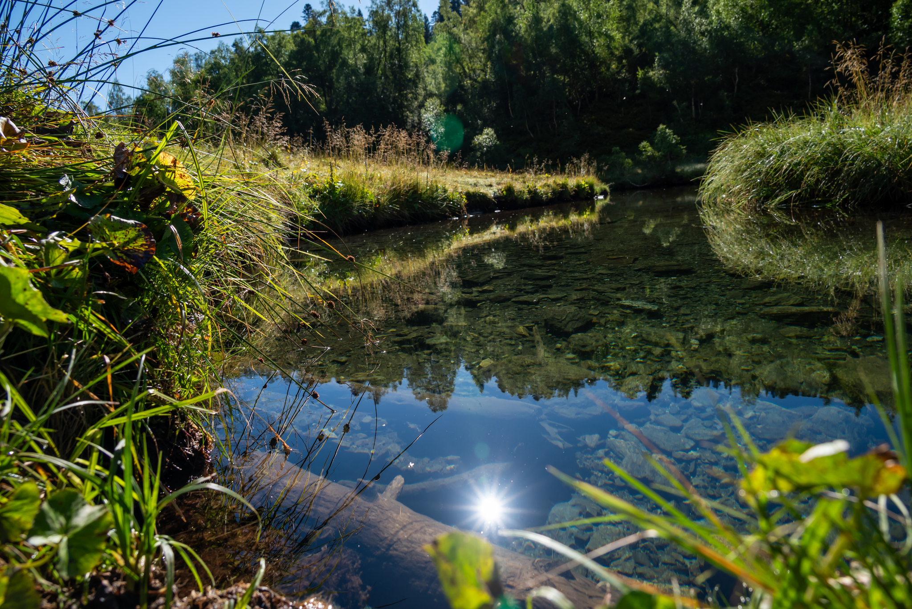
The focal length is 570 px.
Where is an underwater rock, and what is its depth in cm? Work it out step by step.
Pixel: (795, 376)
Endpoints: (757, 374), (831, 378)
Apparent size = √((831 - 757)² + (378 - 374)²) = 74 px
Actual size ≈ 28.0 cm
Distance from the camera = focal length × actual size / apparent size = 570 × 28.0 / 74 = 215.7 cm
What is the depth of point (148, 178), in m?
1.67
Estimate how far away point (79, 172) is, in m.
1.66
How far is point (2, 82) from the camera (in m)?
1.74
